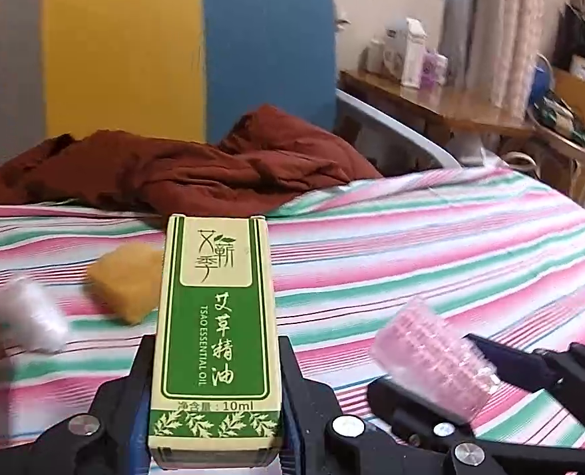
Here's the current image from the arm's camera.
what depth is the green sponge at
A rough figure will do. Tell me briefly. I'd need a view that shows the green sponge, and this one doesn't.
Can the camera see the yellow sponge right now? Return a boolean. true
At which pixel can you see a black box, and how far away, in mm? No black box in view, so I can't say.
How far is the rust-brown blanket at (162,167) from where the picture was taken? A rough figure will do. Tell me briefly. From the viewpoint of this photo, the rust-brown blanket at (162,167) is 404 mm away.
